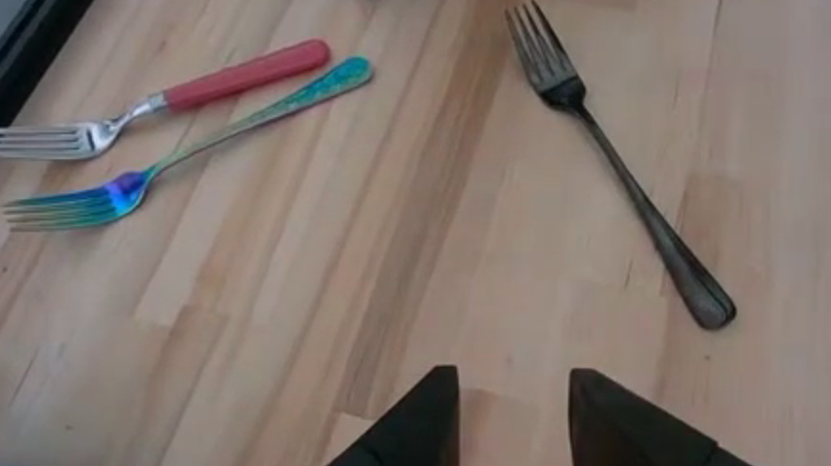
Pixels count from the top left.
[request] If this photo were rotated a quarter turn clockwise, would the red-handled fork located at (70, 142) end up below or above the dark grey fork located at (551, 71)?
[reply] above
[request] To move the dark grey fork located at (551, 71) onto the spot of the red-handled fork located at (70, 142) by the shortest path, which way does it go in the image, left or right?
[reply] left
